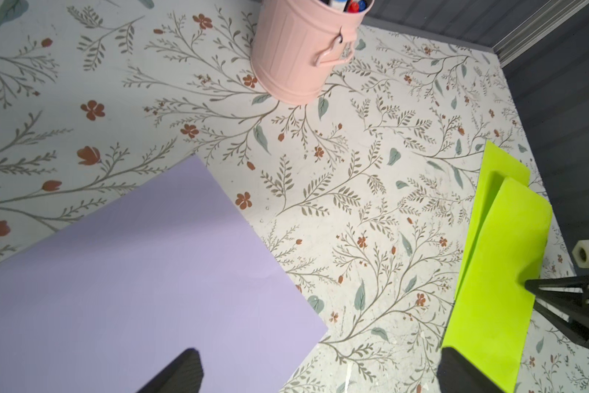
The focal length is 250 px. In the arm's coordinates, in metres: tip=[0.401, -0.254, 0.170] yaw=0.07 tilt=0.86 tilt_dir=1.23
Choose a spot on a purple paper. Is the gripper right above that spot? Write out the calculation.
Purple paper: at (158, 279)
Spot straight below the gripper: (249, 324)
Offset right in the picture ≈ -0.078 m
Offset up in the picture ≈ 0.037 m
Picture right, in the arm's axes = (cos(yaw), sin(yaw)) = (cos(0.07), sin(0.07)) = (0.998, 0.070)
Picture up, in the arm's axes = (-sin(yaw), cos(yaw)) = (-0.070, 0.998)
Move = offset right × picture right + offset up × picture up = -0.078 × (0.998, 0.070) + 0.037 × (-0.070, 0.998) = (-0.080, 0.031) m
Target = tip + move = (0.401, -0.254) + (-0.080, 0.031) = (0.321, -0.223) m
Length of the move = √((-0.080)² + 0.031²) = 0.086 m
Lined up (within 0.02 m)? 0.086 ≥ 0.02, so no
